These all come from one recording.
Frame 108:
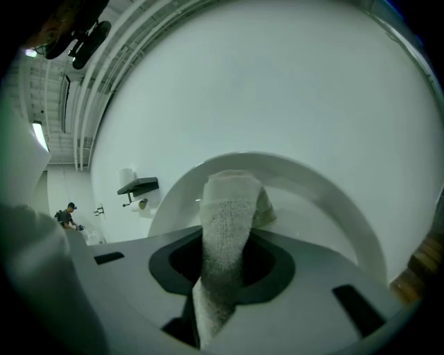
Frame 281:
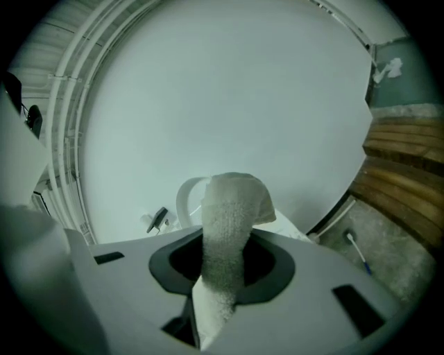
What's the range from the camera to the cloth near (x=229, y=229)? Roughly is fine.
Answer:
7 cm.
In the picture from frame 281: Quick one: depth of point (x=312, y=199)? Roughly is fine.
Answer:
55 cm.
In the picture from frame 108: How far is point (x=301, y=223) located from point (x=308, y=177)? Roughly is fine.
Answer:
6 cm.
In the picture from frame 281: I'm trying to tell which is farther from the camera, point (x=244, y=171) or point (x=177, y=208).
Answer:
Point (x=244, y=171).
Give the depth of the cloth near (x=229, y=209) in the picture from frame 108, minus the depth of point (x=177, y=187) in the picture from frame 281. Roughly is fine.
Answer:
-54 cm.
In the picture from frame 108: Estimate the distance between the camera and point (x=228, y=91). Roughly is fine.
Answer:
26 cm.
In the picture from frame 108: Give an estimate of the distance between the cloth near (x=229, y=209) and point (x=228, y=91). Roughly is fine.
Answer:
34 cm.
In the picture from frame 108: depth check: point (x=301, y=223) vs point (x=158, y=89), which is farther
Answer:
Point (x=158, y=89).
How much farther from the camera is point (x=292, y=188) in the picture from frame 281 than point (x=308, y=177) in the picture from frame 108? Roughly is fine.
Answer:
44 cm.
